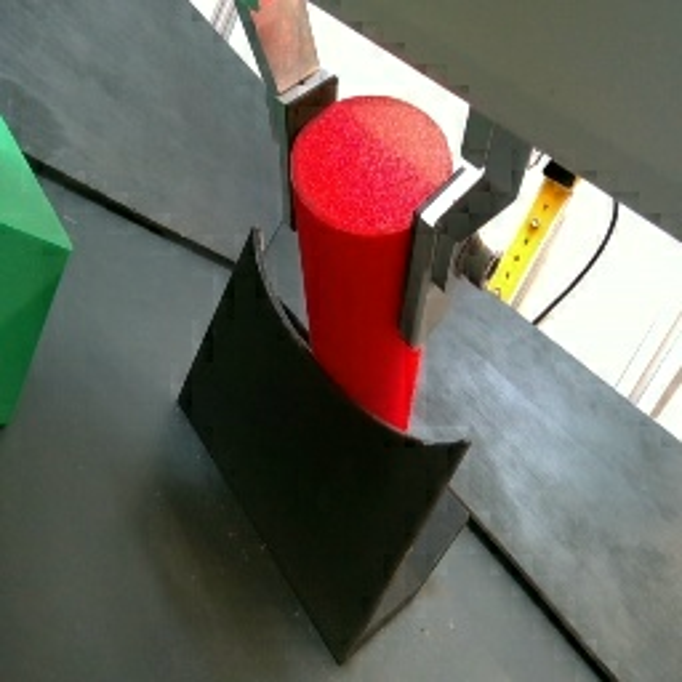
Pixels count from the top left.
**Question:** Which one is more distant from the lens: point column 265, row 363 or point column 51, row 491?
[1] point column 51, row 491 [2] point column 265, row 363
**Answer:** [2]

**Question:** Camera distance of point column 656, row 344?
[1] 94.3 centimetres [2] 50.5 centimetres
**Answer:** [2]

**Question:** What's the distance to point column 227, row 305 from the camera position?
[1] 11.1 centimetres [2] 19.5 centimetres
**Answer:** [2]

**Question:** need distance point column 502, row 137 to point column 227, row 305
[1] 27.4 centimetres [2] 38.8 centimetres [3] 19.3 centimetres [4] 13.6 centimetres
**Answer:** [4]

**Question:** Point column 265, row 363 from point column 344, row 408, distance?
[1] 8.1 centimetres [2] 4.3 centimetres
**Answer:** [2]

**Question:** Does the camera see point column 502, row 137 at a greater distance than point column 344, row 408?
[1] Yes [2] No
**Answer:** [2]

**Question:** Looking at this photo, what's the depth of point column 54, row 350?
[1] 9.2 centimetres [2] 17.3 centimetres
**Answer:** [2]

